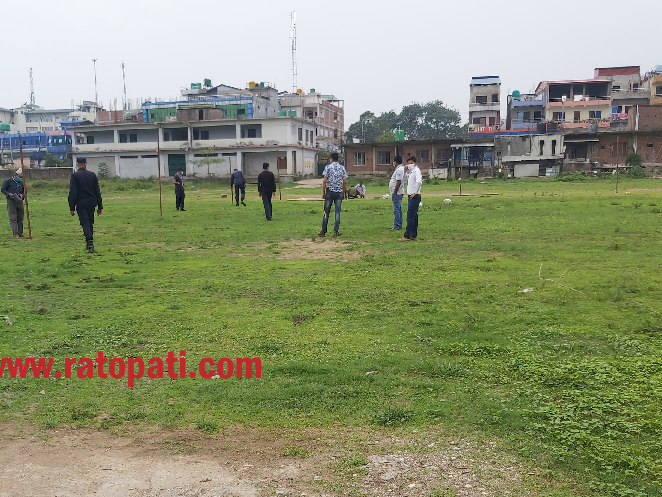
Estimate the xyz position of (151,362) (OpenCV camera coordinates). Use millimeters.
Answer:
(-1521, 970, 4850)

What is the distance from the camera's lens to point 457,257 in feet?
32.4

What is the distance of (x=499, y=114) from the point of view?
73012 millimetres

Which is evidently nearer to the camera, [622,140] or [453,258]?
[453,258]

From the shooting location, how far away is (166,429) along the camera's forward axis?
12.3ft

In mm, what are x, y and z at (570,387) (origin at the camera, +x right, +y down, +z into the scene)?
(1712, 996, 4225)

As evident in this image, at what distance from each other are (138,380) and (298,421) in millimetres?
1515

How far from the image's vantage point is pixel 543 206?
1930 cm

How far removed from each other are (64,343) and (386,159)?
51563 millimetres

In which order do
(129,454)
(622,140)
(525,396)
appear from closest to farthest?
(129,454) < (525,396) < (622,140)

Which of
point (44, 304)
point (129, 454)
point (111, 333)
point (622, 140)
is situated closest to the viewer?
point (129, 454)

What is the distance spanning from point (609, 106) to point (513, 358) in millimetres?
70489

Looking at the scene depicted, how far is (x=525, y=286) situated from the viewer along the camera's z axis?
24.5 feet

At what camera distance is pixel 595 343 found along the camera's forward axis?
5.17 meters

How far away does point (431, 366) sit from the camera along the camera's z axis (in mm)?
4640

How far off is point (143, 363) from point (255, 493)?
7.15 feet

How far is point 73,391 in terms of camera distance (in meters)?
4.34

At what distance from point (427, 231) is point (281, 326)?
806 cm

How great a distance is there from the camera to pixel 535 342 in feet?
17.1

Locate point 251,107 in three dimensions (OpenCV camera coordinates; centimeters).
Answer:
(-851, -1509, 6157)

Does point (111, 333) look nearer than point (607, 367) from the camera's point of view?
No

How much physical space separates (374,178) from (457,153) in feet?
26.4

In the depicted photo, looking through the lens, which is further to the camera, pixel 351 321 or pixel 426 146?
pixel 426 146
